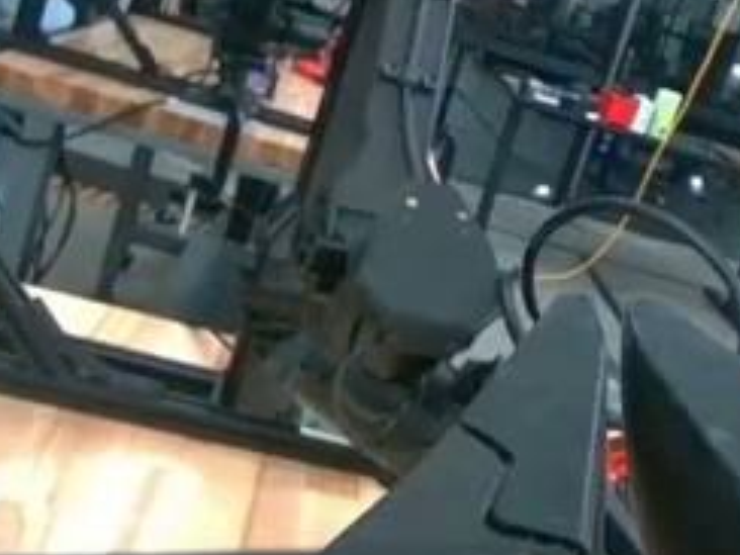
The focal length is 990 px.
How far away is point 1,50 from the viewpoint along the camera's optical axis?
178.3 cm

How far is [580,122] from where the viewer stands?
4.374m

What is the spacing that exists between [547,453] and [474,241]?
1.211 feet

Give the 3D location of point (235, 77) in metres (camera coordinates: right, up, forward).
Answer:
(-0.238, 0.364, 1.825)

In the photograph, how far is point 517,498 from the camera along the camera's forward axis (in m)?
0.064

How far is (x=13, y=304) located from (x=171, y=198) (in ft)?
5.979

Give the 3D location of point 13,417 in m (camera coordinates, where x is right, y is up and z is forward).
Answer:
(-0.228, -0.088, 0.709)

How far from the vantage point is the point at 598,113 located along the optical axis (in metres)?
4.274

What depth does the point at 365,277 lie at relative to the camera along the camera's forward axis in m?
0.415

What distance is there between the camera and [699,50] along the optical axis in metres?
4.466

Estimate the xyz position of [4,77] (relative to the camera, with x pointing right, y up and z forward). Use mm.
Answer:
(-588, 333, 1709)

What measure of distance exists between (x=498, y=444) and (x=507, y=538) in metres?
0.013

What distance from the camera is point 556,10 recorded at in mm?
4469

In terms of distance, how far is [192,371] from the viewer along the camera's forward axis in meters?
0.788

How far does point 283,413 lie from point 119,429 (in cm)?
11.0

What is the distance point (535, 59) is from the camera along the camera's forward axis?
4521 millimetres

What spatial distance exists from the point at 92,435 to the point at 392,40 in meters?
0.353
